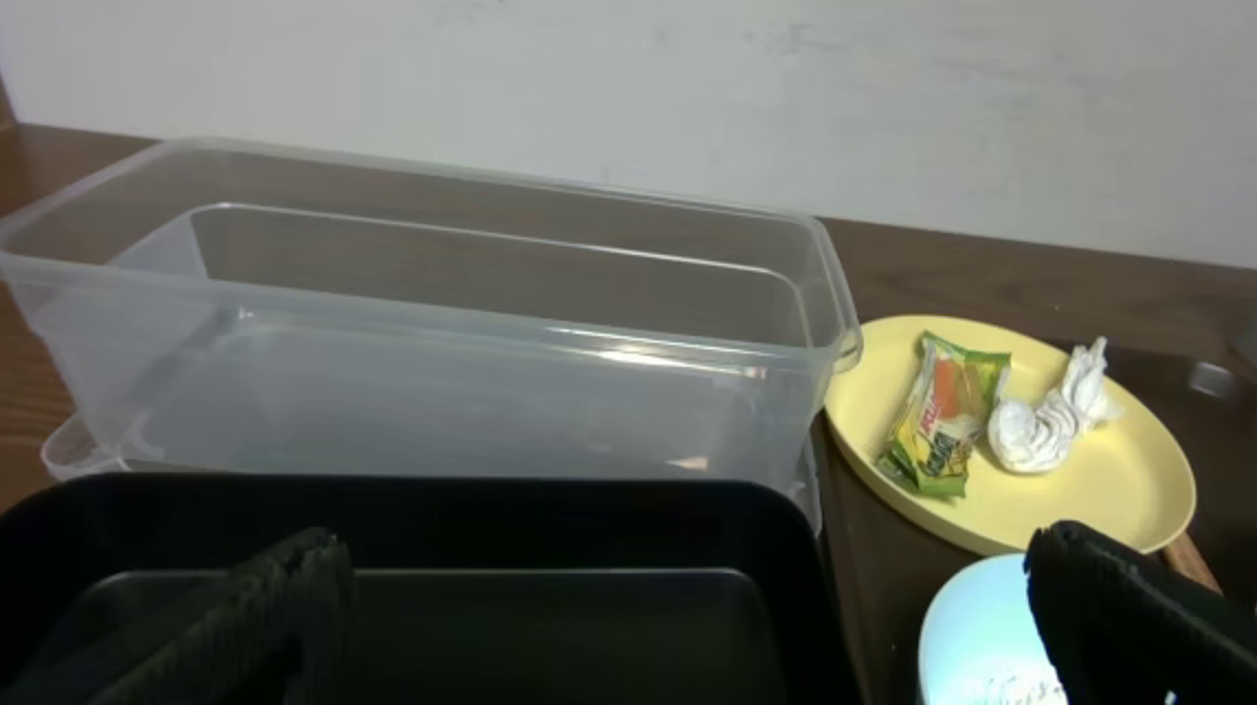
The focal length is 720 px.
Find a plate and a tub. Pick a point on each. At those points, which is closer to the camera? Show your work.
Plate: at (1132, 490), depth ≈ 35.0 cm
Tub: at (420, 310), depth ≈ 24.4 cm
Depths: 24.4 < 35.0
Answer: tub
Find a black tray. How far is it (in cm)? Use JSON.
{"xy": [420, 576], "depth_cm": 27.1}
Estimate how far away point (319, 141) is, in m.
0.594
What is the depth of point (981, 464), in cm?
36.0
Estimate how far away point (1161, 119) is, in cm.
57.0
